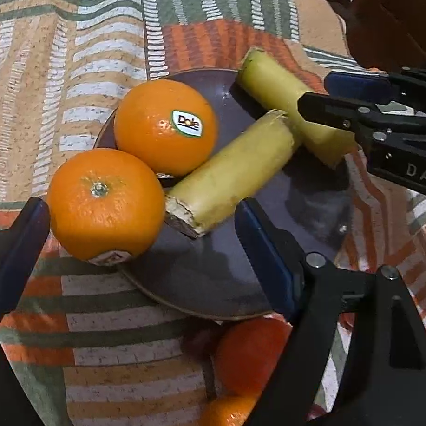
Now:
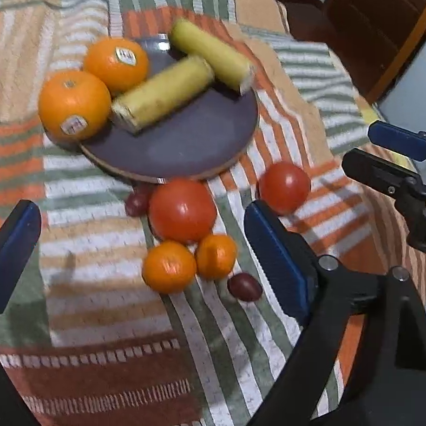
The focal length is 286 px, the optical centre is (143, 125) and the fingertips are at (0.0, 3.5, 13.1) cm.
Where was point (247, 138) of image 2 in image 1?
[336, 233]
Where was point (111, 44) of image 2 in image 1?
[161, 96]
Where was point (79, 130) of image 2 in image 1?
[117, 261]
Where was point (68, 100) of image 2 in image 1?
[99, 219]
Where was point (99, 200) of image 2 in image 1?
[144, 338]
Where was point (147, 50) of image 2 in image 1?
[211, 103]
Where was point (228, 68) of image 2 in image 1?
[321, 133]
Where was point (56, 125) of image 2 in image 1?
[82, 257]
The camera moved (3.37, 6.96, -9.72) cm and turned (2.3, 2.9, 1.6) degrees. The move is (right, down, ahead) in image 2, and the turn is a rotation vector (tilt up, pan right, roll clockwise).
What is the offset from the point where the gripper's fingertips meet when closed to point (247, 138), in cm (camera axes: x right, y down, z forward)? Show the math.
Match in image 1: (336, 233)
Lens distortion: too large to triangulate
Depth ≈ 25.4 cm
Right of the camera ≈ 9.7 cm
Down from the camera ≈ 1.2 cm
Offset = (right, down, depth) - fingertips = (9.7, 1.2, 25.4) - (0.0, 3.5, 13.1) = (9.7, -2.3, 12.3) cm
Between the fingers? no
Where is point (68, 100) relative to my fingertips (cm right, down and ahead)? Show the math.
Match in image 1: (99, 219)
Lens distortion: small
Without the rotation = (99, 219) rotated by (-2.3, -2.9, -1.6) degrees = (86, 234)
Parallax in y = 234 - 100 = 134 px
Pixels from centre = 234 - 125 = 109 px
Depth = (focal length × move down - pixels from centre × move ahead) / parallax = (286 × 6.96 - 109 × (-9.72)) / 134 = (1990.56 - (-1059.48)) / 134 = 3050.04 / 134 = 22.8 cm
Right of the camera ≈ -6.2 cm
Down from the camera ≈ -2.1 cm
Offset = (right, down, depth) - fingertips = (-6.2, -2.1, 22.8) - (0.0, 3.5, 13.1) = (-6.2, -5.6, 9.7) cm
Between the fingers? no
